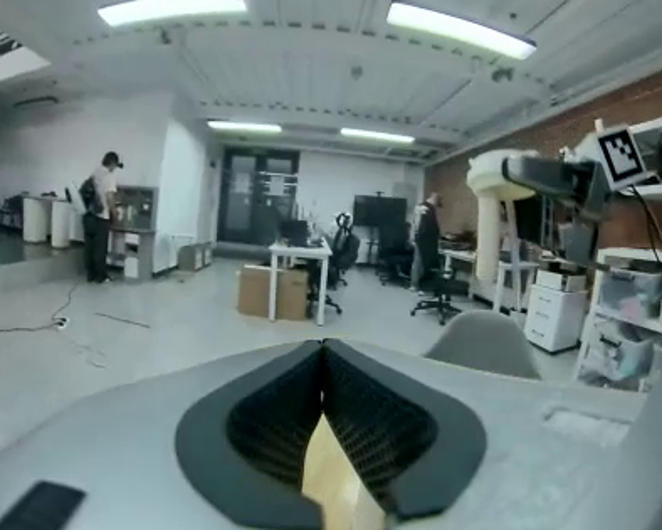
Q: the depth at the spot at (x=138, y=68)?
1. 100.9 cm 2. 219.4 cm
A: 2. 219.4 cm
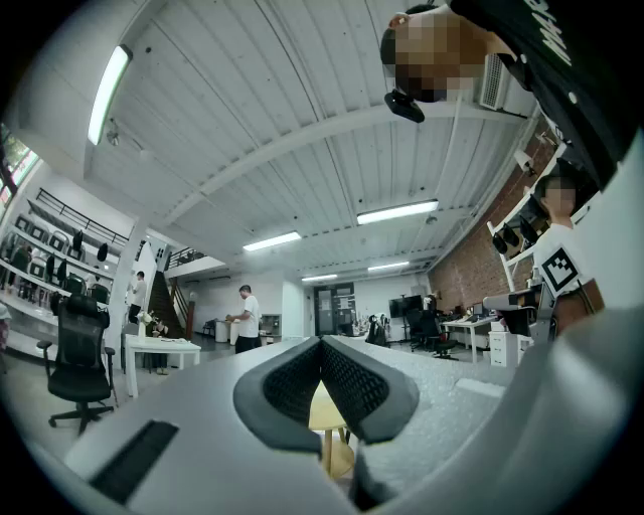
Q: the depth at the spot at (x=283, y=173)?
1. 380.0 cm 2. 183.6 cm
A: 2. 183.6 cm
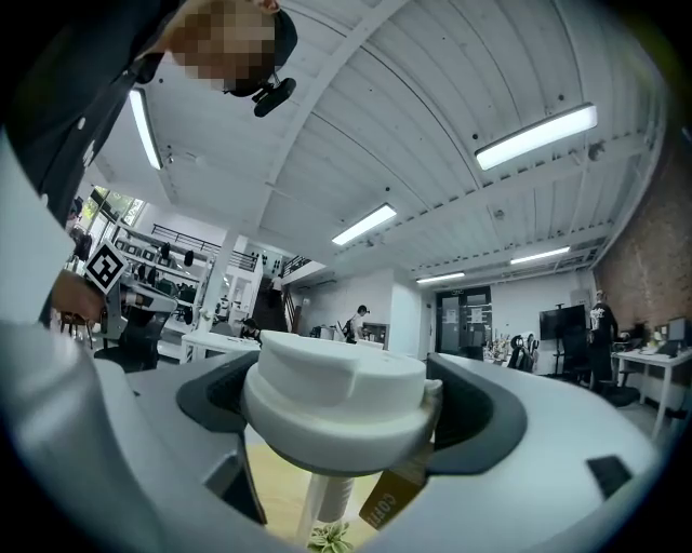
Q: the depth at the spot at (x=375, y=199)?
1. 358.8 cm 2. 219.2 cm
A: 2. 219.2 cm
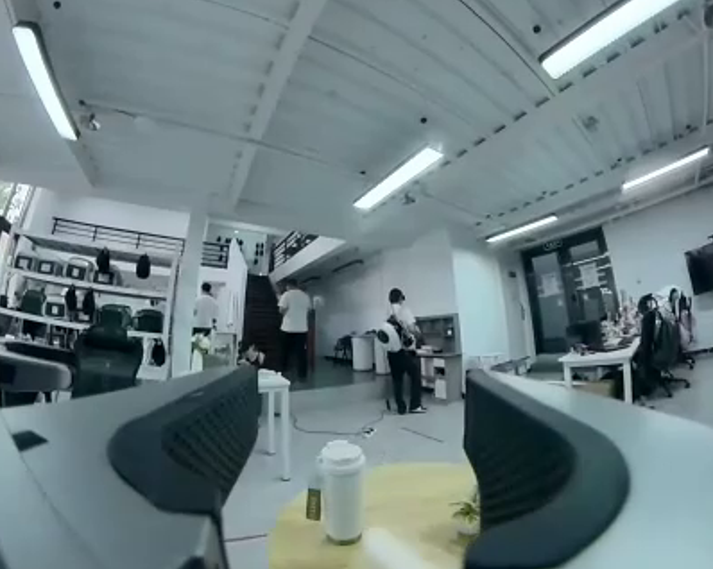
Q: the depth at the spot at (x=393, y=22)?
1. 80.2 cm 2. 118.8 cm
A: 2. 118.8 cm
